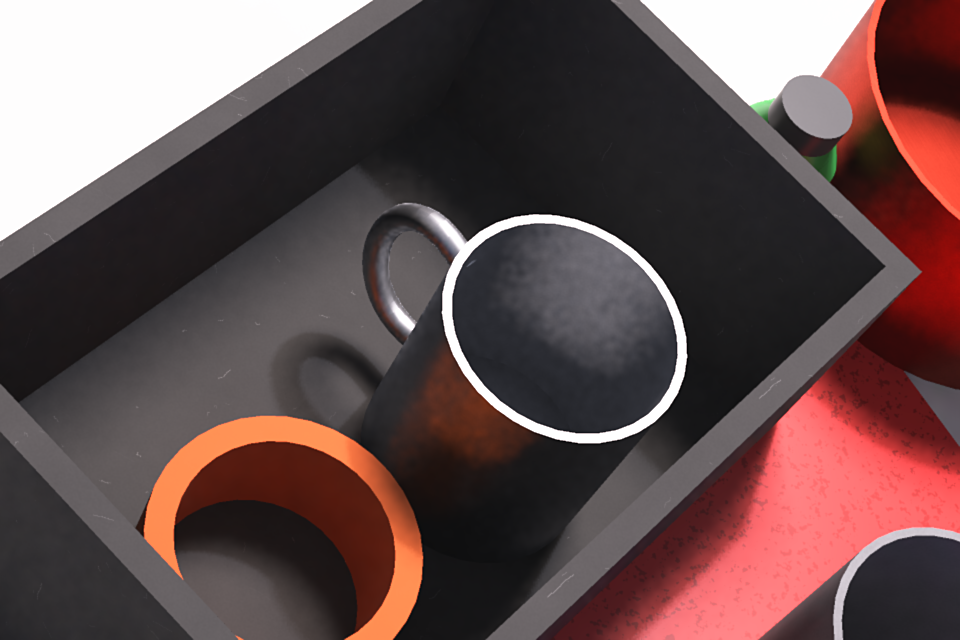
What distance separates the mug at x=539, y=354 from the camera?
82.1 cm or so.
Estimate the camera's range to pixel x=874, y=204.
Maybe 85.7 cm.
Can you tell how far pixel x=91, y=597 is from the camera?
Roughly 65.0 cm from the viewpoint.
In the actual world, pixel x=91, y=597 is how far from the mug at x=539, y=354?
It's about 23.2 cm.
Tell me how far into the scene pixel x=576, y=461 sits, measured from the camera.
About 72.4 cm.
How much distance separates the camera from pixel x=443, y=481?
The camera is 75.3 cm from pixel x=443, y=481.
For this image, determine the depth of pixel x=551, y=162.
Depth: 86.3 cm.
